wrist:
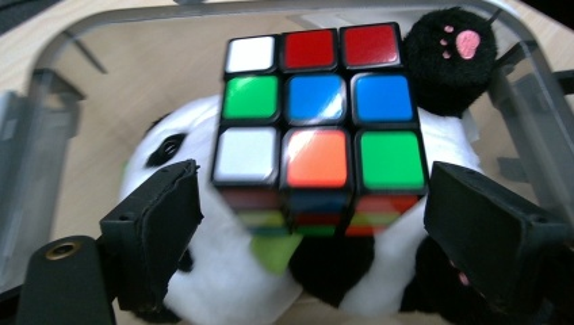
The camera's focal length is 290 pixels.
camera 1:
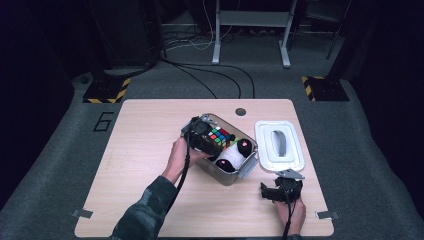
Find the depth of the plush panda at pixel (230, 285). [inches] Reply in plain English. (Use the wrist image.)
That's 5.5 inches.
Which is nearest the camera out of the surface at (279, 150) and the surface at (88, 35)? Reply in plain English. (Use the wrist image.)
The surface at (279, 150).
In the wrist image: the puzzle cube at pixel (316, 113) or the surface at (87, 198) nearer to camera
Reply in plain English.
The puzzle cube at pixel (316, 113) sits closer.
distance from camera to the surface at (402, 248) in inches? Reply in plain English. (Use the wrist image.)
Looks like 5.2 inches.
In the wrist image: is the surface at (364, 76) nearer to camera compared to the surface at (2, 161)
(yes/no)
Yes
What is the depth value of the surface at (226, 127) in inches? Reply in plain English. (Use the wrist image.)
3.7 inches.
